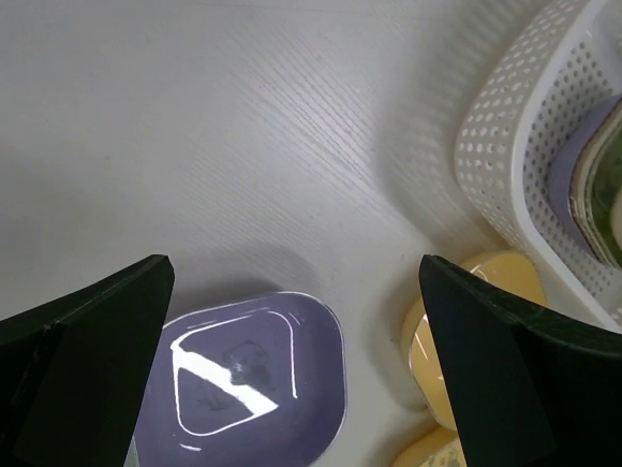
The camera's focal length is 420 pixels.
Which way should the tan plate seen at 506,270 slide to reach the farther side edge of the photo, right or left?
Left
If I pad the canvas so the tan plate seen at 506,270 ends up centred, which side needs the extra padding, right or left?
Right
